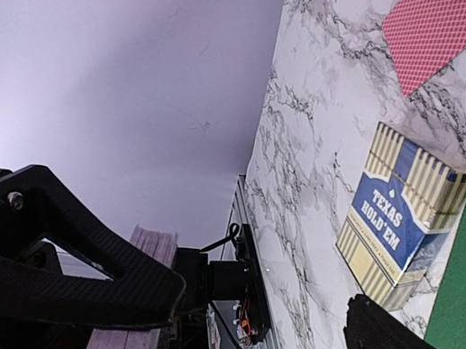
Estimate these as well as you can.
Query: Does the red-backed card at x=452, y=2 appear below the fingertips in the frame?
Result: No.
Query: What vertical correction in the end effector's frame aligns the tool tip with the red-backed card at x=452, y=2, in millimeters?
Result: It's 112 millimeters up.
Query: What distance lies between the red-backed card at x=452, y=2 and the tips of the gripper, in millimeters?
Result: My estimate: 184 millimeters.
